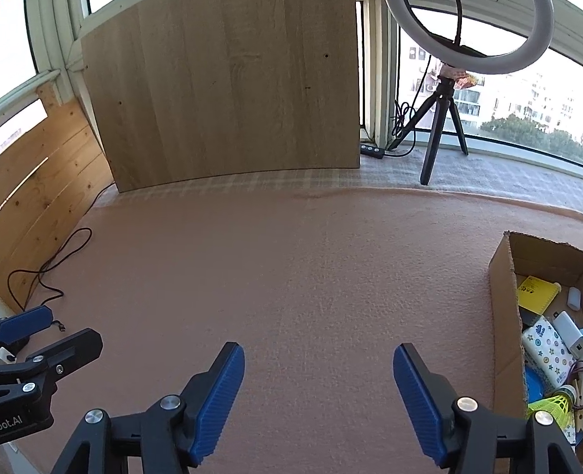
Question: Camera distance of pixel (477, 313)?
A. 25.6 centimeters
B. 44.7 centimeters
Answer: A. 25.6 centimeters

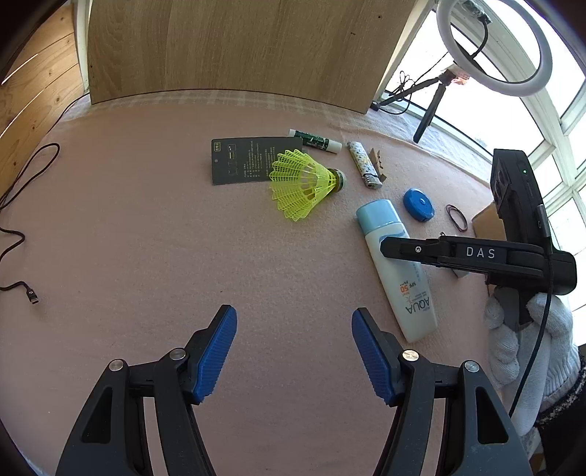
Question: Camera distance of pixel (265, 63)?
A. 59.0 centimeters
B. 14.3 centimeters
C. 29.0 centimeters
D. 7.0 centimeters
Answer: C. 29.0 centimeters

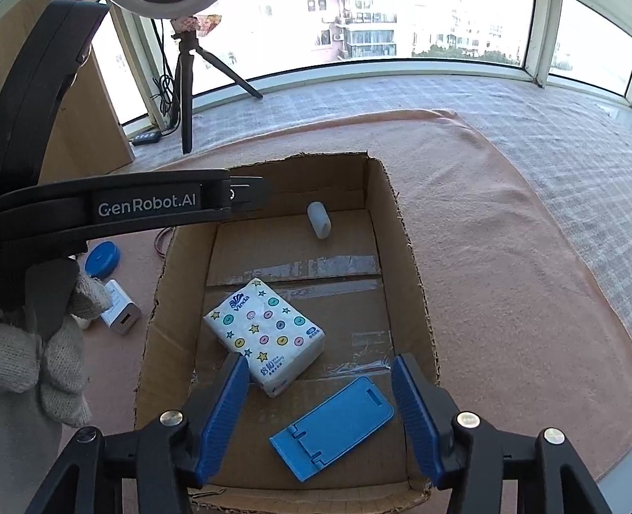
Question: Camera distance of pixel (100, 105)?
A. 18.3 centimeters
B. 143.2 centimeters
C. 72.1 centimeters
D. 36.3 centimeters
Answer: D. 36.3 centimeters

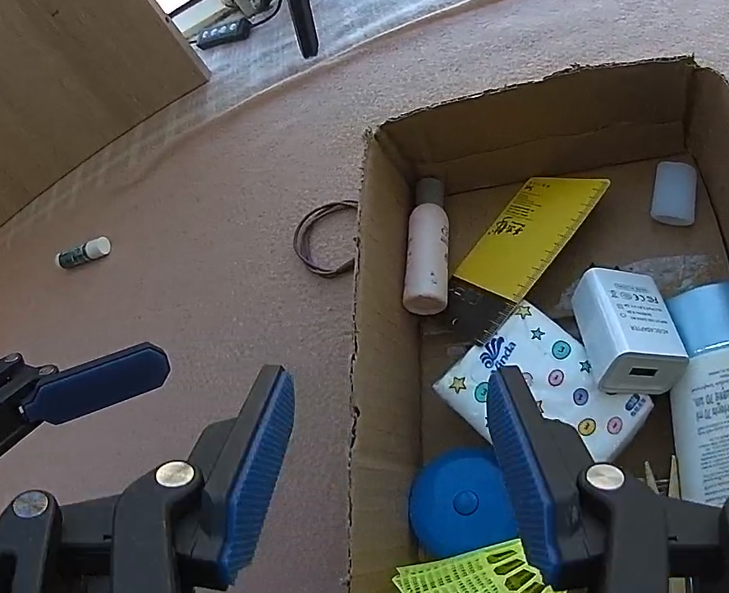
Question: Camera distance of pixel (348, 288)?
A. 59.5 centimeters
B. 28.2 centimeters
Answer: B. 28.2 centimeters

